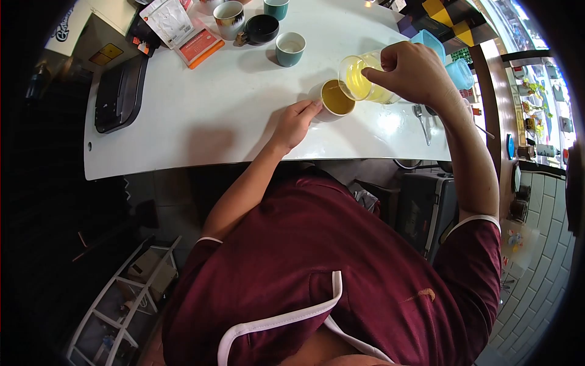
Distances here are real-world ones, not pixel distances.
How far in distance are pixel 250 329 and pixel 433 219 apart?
3.137ft

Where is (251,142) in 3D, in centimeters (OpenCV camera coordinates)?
(-10.4, -10.8, 42.8)

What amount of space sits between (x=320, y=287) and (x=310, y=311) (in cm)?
3.3

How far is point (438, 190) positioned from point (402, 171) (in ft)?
2.84

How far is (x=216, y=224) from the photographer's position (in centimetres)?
32.3

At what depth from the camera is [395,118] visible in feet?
1.53

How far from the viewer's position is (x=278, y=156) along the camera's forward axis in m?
0.34

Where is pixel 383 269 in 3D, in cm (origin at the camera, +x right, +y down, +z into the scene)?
(10.0, 9.1, 18.1)

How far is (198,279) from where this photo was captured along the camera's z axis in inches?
7.72

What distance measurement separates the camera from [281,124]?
0.33m

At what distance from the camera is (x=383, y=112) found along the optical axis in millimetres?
455

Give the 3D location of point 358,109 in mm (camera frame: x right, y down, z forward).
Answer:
(166, -207, 442)

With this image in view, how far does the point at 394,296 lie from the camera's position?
0.15m

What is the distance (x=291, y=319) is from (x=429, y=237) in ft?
3.09

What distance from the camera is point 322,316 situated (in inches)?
5.22

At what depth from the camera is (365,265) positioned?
18.8 centimetres

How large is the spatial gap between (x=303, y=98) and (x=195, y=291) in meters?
0.45
